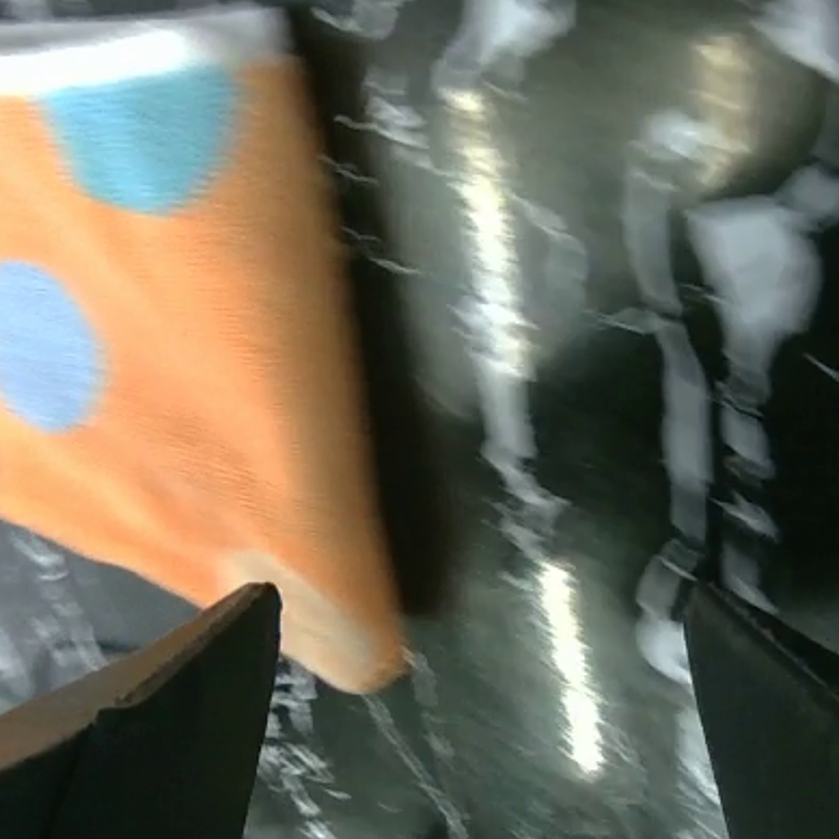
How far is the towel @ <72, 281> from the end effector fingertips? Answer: ~0.11 m
